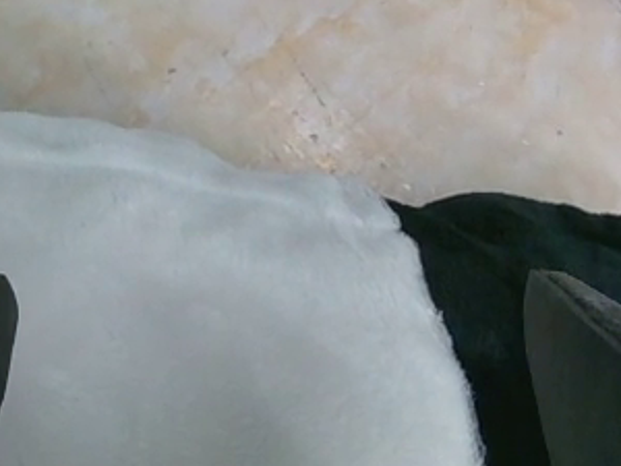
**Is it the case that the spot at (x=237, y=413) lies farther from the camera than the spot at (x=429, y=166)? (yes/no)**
No

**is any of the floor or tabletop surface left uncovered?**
yes, along the top

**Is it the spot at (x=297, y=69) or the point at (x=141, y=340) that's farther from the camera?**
The spot at (x=297, y=69)

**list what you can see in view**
A fuzzy white cloth, a dark cloth, a mottled beige surface and the gripper's dark fingers.

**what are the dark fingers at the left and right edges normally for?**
gripping and picking things up

